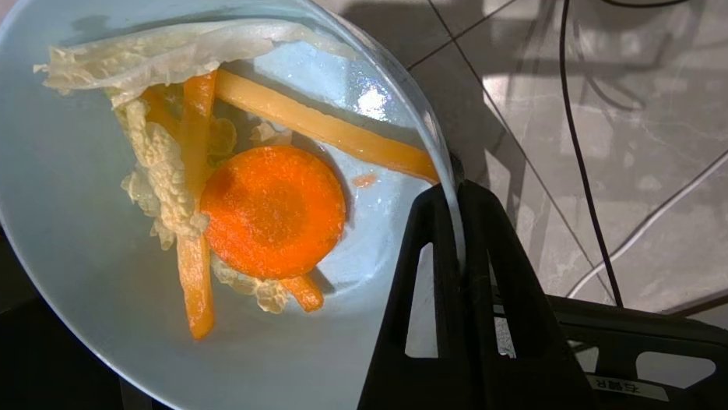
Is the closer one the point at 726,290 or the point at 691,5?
the point at 691,5

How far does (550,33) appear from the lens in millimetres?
617

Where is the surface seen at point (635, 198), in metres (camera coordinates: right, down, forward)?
(0.379, -0.009, 0.670)

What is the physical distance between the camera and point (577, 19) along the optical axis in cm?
60.0

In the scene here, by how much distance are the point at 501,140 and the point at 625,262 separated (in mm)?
268

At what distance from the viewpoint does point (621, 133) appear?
63.9cm

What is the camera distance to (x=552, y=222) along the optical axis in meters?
0.72

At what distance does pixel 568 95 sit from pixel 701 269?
13.10 inches

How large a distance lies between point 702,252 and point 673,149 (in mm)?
171

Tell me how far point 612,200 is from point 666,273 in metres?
0.15

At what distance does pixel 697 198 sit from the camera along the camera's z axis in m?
0.65

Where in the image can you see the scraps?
(272, 210)

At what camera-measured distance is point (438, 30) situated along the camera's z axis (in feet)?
2.16

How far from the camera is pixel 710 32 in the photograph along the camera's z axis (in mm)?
568

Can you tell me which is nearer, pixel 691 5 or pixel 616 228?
pixel 691 5

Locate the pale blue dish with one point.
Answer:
(71,194)

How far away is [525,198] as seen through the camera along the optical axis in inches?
28.14

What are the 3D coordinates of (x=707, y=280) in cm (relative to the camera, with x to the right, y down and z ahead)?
(51.0, 11.2, 69.7)
